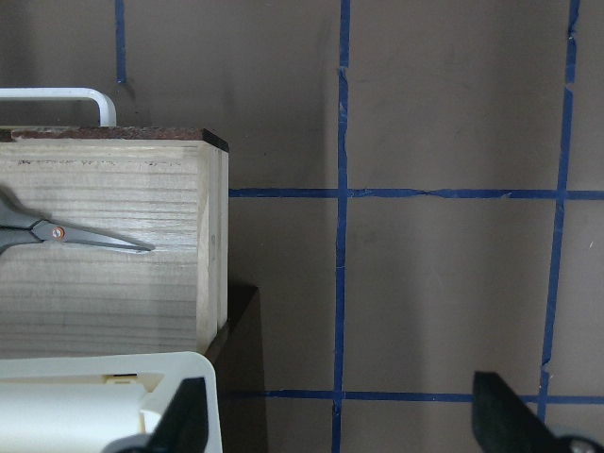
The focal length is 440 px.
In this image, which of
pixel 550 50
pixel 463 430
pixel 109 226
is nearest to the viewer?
pixel 109 226

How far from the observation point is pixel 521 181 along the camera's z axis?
0.474 m

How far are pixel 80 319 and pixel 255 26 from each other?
0.336 meters

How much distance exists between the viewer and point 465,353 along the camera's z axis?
1.651 feet

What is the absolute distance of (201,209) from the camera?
1.055 ft

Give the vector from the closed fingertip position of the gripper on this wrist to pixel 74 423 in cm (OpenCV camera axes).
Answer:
(-13.3, 4.6, 7.0)

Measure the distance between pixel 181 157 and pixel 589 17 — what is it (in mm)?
436

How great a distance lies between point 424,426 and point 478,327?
0.440 feet

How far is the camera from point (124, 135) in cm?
30.4

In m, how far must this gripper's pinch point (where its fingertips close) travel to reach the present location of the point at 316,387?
0.378

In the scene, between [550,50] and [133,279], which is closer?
[133,279]

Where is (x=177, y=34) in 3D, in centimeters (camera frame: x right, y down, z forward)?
(-13.3, -20.6, 46.5)

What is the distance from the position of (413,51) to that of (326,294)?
0.918 ft

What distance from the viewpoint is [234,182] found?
19.12 inches

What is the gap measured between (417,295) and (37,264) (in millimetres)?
384

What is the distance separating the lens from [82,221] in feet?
1.251

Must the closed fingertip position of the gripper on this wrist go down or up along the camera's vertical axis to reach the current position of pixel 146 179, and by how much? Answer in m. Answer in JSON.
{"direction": "up", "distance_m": 0.099}

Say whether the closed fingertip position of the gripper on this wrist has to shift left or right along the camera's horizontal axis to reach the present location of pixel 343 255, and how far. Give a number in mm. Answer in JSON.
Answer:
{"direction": "right", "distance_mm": 33}

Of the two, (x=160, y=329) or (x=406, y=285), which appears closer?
(x=160, y=329)

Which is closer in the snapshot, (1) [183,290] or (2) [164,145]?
(2) [164,145]

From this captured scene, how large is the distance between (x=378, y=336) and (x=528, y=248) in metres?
0.192

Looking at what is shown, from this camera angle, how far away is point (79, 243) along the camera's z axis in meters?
0.380

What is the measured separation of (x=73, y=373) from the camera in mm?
270

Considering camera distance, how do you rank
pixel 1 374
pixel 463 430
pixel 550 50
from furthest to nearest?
1. pixel 463 430
2. pixel 550 50
3. pixel 1 374

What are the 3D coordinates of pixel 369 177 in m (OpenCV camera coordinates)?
(0.073, -0.055, 0.480)

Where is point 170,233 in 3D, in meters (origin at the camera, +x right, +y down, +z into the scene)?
(-0.114, 0.005, 0.376)

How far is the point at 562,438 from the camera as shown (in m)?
0.107
